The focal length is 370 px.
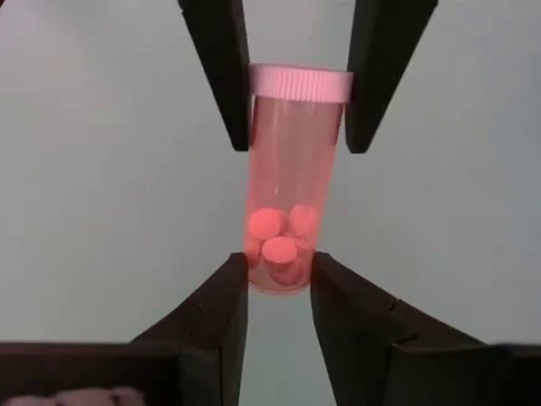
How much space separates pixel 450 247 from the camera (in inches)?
7.46

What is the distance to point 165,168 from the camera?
8.61 inches

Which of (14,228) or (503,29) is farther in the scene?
(503,29)

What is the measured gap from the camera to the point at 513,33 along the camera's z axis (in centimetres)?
26.5

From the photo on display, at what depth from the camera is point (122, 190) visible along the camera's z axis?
212 millimetres

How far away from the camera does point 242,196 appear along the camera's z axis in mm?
207

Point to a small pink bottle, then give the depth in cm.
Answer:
(291, 169), 9.4 cm

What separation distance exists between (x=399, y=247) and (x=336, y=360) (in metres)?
0.119

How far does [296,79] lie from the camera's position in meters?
0.084

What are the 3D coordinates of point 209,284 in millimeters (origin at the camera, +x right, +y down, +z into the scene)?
(-14, 18, 81)

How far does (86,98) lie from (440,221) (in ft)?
0.798

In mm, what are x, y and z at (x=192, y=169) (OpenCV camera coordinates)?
(-48, -20, 217)

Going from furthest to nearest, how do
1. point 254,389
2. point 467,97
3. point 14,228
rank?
1. point 467,97
2. point 14,228
3. point 254,389

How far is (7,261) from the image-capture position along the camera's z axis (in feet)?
0.629

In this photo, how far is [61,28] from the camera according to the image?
0.960 ft

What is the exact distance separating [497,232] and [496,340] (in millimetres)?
54

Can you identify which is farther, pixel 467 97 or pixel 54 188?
pixel 467 97

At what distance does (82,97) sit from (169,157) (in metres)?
0.092
